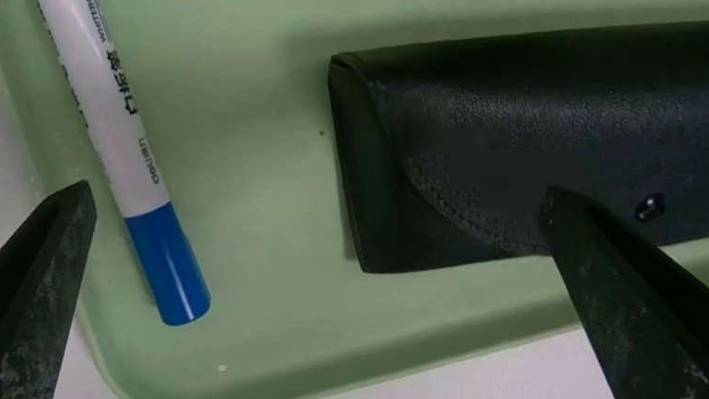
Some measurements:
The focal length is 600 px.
Query: Compute the depth of pixel (x=206, y=110) in camera coordinates.
A) 10.1 cm
B) 18.4 cm
C) 5.6 cm
D) 3.1 cm
Result: B
Query: whats closer to the camera pixel (x=438, y=107) or pixel (x=633, y=22)
A) pixel (x=633, y=22)
B) pixel (x=438, y=107)
Result: B
Query: Would you say pixel (x=158, y=324) lies more than 41 cm from where the camera is?
A) Yes
B) No
Result: B
